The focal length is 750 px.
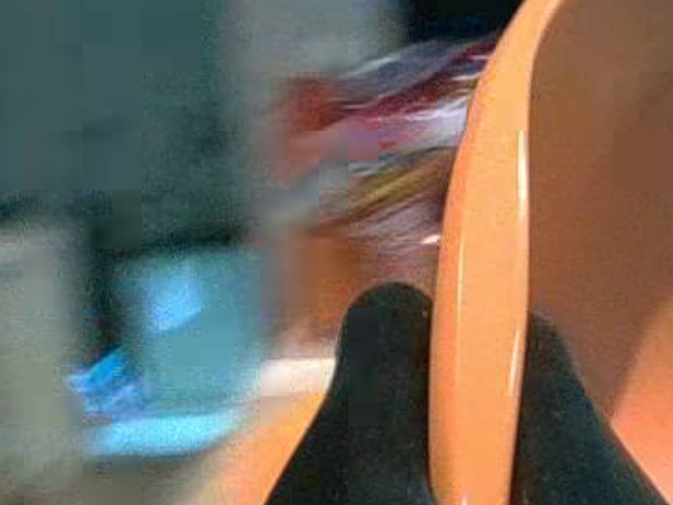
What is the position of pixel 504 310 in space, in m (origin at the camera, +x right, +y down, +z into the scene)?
(0.015, 0.005, 0.067)

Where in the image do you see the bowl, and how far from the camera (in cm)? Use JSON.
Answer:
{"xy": [655, 336], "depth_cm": 15.3}

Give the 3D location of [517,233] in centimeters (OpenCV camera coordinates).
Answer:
(1.7, -0.2, 7.0)

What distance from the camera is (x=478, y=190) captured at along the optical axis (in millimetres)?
72

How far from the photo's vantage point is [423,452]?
2.46 inches

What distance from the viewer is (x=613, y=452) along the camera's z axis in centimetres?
6.2

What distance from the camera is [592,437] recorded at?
2.43 inches

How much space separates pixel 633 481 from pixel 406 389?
21 millimetres

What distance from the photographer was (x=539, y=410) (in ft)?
0.209

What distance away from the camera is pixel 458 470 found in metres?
0.061

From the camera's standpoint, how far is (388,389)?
0.218 feet

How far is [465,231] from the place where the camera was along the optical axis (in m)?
0.070
